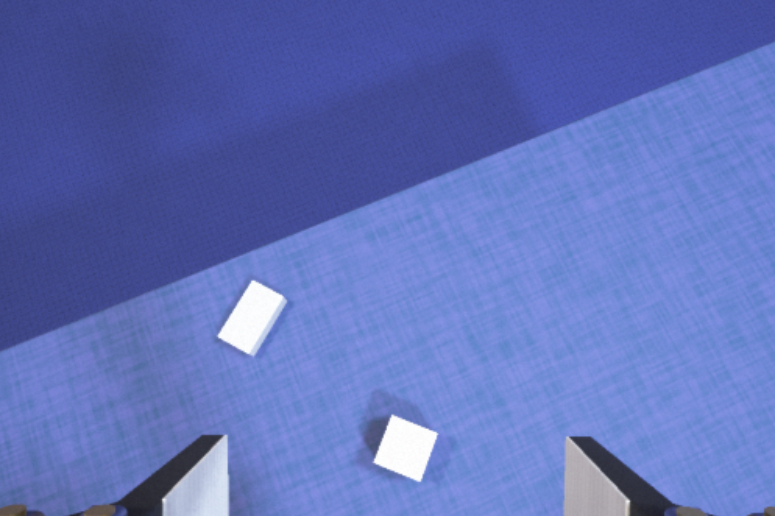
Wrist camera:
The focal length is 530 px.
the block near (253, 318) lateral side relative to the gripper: left
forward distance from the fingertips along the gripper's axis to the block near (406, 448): 10in
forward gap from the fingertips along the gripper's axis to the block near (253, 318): 12in
